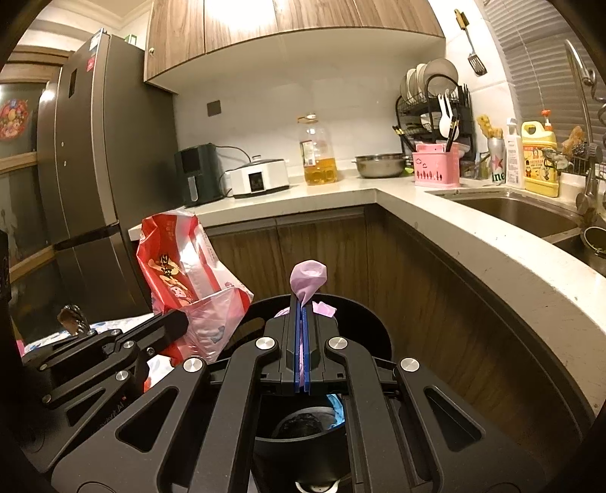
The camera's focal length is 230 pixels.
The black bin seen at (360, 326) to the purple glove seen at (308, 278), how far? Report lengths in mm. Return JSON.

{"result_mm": 217}

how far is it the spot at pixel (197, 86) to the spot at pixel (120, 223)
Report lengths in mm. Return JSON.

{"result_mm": 947}

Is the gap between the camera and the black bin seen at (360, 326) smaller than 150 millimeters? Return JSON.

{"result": false}

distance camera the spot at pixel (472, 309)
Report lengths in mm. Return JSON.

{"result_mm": 258}

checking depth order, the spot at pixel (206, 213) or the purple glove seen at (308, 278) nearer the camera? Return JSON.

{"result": "purple glove seen at (308, 278)"}

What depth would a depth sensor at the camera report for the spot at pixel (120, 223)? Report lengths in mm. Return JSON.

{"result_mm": 737}

